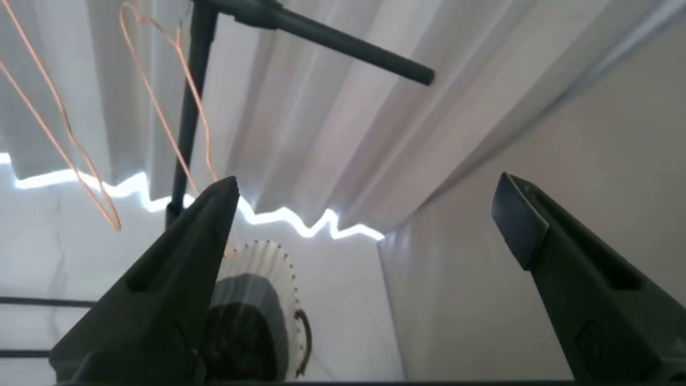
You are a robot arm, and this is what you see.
Distance of the point at <295, 175> from the lens? Measure in mm. 1337 millimetres or so.
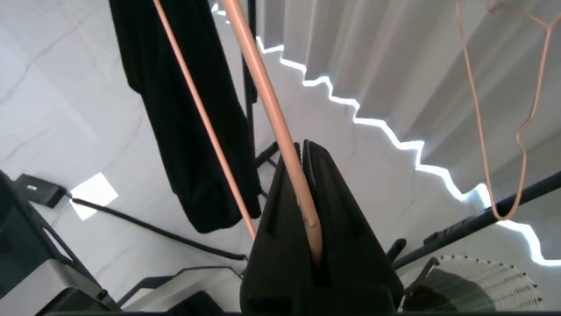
Distance of the point at <552, 239> from the lens? Measure in mm. 1065 millimetres or so.
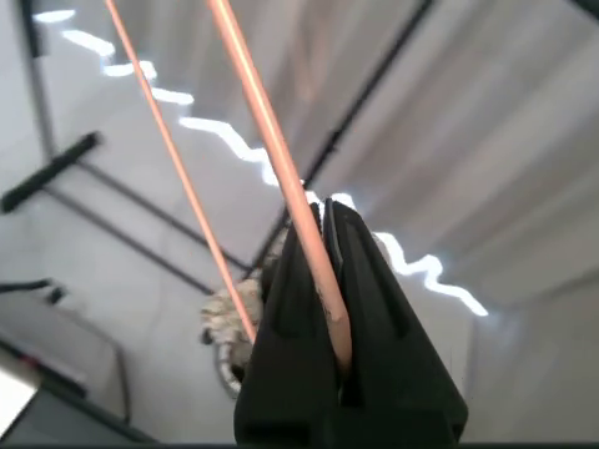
Distance of the point at <308, 23> from the lens? Measure in mm. 1188 millimetres or so.
